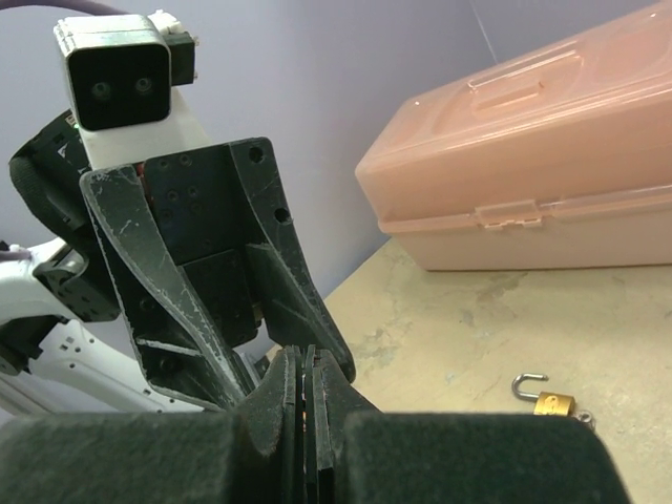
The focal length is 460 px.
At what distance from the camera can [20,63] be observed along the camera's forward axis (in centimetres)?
57.8

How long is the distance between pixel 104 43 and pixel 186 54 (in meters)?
0.04

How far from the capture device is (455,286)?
26.70 inches

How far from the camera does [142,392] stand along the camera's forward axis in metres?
0.50

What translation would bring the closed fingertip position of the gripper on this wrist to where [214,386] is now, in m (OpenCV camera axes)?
(-0.038, 0.025, 0.030)

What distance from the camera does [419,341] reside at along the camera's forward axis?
0.64 metres

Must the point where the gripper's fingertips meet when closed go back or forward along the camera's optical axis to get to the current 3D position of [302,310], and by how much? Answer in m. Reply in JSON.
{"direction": "forward", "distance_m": 0.039}

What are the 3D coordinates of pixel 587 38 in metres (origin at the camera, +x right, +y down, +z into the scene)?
(0.278, -0.237, 0.518)

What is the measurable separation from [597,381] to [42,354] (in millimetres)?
574

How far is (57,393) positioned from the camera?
2.257 ft

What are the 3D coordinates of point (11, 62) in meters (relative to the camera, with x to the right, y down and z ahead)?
(-0.426, -0.249, 0.573)

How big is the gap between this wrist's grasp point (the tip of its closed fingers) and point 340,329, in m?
0.62

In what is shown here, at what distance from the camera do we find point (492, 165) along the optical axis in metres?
0.51

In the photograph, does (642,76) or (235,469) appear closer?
(235,469)

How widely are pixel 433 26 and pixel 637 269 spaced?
1.831 feet

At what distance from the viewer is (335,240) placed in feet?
2.84

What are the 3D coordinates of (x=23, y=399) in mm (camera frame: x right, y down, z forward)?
(-480, 227, 667)

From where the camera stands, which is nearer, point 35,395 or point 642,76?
point 642,76

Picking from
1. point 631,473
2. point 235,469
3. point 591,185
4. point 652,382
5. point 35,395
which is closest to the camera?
point 235,469

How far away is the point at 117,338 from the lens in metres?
0.69

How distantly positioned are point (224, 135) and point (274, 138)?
0.280ft

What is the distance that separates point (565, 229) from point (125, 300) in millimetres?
477

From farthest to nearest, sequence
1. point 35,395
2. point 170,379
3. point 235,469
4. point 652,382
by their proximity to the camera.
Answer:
point 35,395 > point 652,382 > point 170,379 > point 235,469

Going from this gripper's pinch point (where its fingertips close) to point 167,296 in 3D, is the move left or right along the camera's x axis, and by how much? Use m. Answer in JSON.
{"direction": "left", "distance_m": 0.055}

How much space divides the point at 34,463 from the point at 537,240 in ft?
1.92

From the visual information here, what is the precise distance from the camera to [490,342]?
1.855 feet

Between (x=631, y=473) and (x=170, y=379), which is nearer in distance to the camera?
(x=170, y=379)
